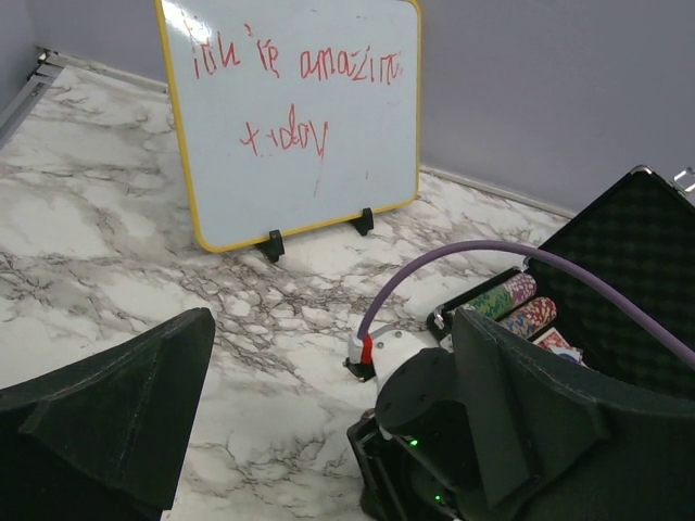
- the point at column 80, row 405 or the whiteboard at column 294, row 121 in front: point at column 80, row 405
- the point at column 366, row 402 or the point at column 504, row 142 in front: point at column 366, row 402
- the point at column 216, row 477 or the point at column 76, row 405 in front: point at column 76, row 405
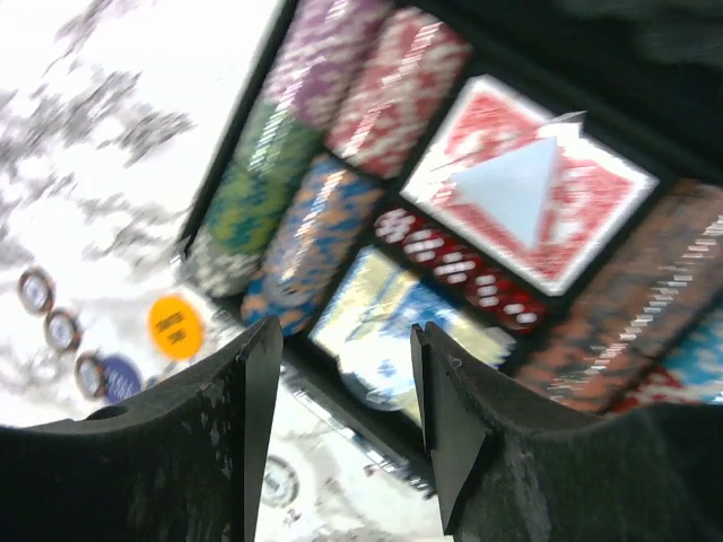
- the point at column 85, row 136 or the red deck at column 580, row 233 in front: red deck at column 580, row 233
- the point at column 689, row 401 or the point at column 107, row 392 in front: point at column 689, row 401
- the point at column 417, row 311 or the point at column 159, row 393 in front: point at column 159, row 393
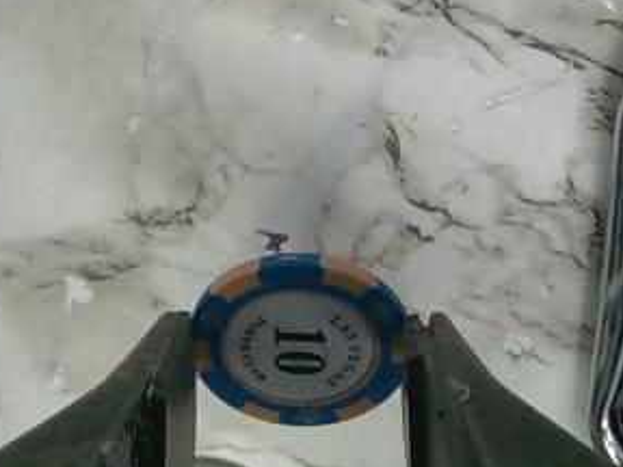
- the point at column 546, row 433 or the blue chip at column 299, row 336 in front: point at column 546, row 433
- the point at column 109, row 282 or the point at column 319, row 46 in front: point at column 319, row 46
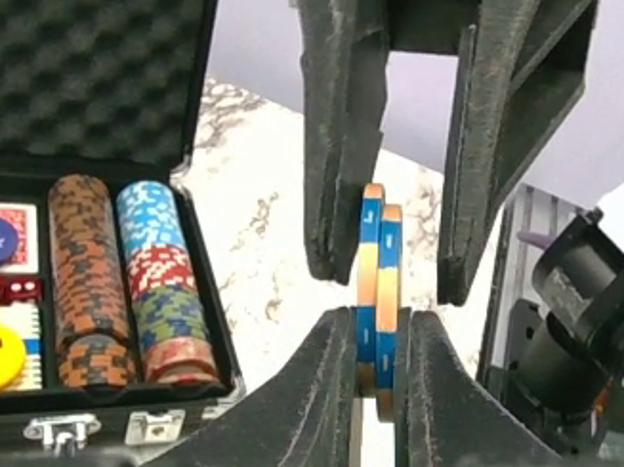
- the point at column 424, row 8 or the point at column 0, row 435 in front: point at column 424, row 8
- the point at column 521, row 140 or the point at column 12, row 229 in front: point at column 521, row 140
